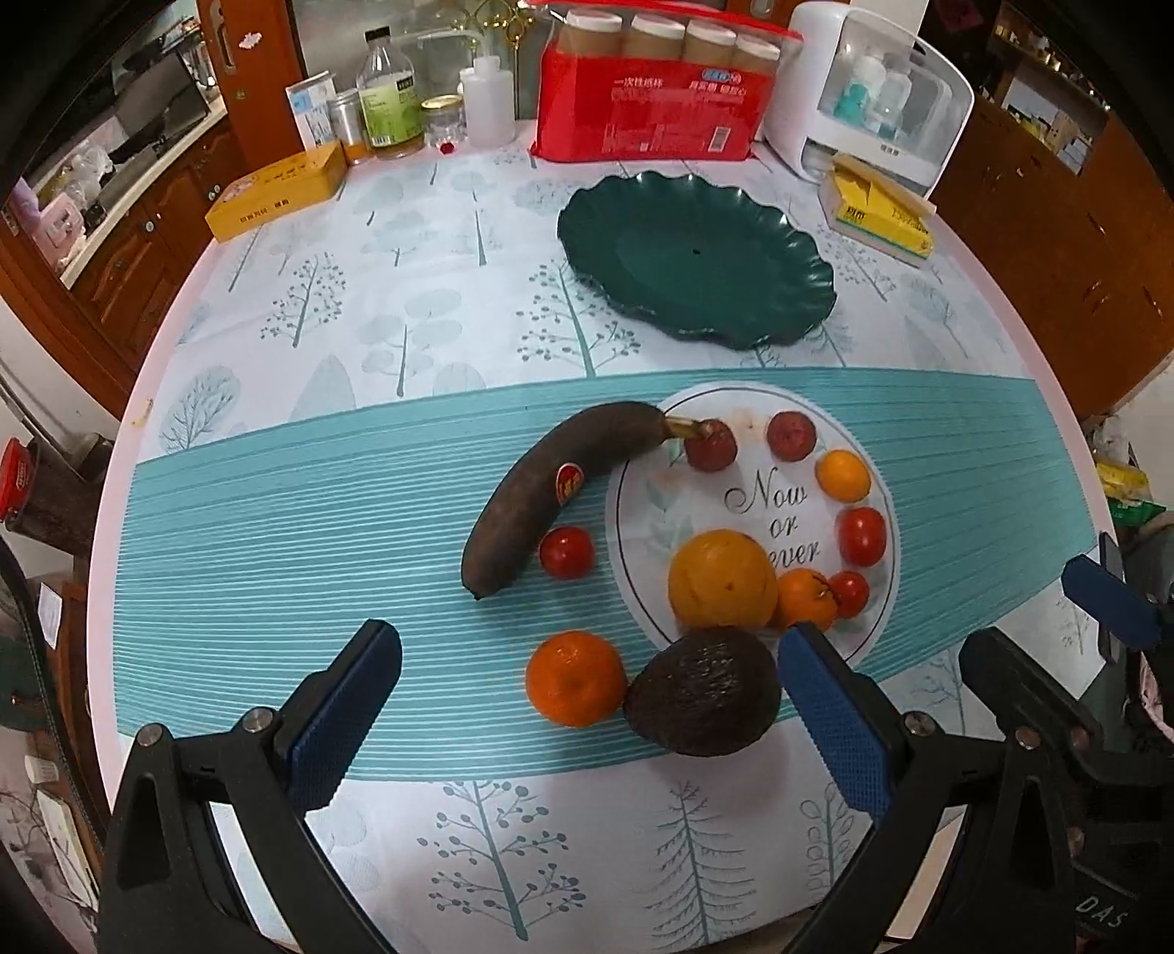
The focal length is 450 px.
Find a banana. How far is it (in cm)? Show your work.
Position in the image: (596, 439)
Endpoints: (462, 559), (658, 409)
Span in pixels = √((658 − 462)² + (559 − 409)²) = 247 px
True span ≈ 13.2 cm
Distance from the camera = focal length × true span ÷ span in pixels = 450 × 13.2 ÷ 247 = 24.0 cm
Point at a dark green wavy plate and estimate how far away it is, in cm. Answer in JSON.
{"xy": [687, 256], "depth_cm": 33.6}
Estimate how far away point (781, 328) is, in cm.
29.1
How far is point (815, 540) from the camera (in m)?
0.251
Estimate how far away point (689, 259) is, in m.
0.335
